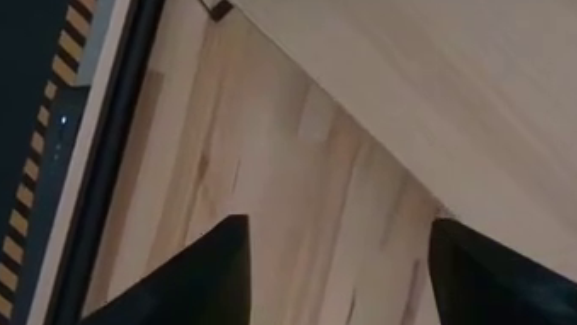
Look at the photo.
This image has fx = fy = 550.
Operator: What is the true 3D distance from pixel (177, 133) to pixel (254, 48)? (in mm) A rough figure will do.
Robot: About 90 mm apart.
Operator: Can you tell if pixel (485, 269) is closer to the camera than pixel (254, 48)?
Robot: yep
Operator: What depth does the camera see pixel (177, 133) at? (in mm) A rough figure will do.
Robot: About 436 mm.
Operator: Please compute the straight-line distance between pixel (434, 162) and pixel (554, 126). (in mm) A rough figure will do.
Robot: The distance is about 61 mm.
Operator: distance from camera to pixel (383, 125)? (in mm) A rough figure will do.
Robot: Pixel (383, 125) sits about 277 mm away.
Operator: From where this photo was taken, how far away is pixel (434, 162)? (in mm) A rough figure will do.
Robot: Estimated at 273 mm.
